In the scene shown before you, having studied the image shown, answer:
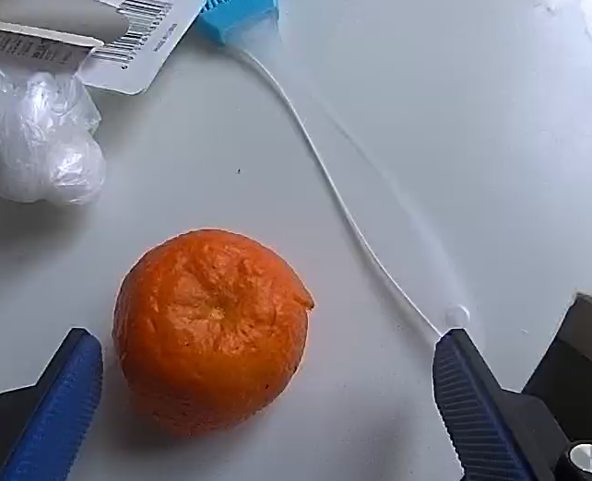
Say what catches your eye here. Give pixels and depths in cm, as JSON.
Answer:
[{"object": "brush", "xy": [235, 3], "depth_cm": 17.7}, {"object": "orange", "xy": [212, 327], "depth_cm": 11.1}]

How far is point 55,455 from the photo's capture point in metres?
0.09

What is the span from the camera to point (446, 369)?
0.11 meters

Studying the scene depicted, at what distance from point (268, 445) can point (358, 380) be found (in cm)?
2.7

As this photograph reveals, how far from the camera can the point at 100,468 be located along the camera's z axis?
0.440ft

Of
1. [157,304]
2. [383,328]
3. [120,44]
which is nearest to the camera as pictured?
[157,304]

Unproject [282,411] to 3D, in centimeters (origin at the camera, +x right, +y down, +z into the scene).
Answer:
(-0.3, 4.2, 13.6)

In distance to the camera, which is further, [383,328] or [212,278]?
[383,328]

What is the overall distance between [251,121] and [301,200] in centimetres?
3.1

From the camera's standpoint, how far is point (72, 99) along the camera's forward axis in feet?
0.50

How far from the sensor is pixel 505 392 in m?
0.09

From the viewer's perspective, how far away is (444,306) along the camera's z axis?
142 mm

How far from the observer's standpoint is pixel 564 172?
0.499ft

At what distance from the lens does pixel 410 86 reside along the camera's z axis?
168 millimetres

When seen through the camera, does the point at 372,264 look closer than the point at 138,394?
No

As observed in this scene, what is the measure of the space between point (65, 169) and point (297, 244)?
0.07 m

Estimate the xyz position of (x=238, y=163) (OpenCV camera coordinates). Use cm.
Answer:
(-1.7, -2.2, 16.3)

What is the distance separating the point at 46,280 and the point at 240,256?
7.1 centimetres
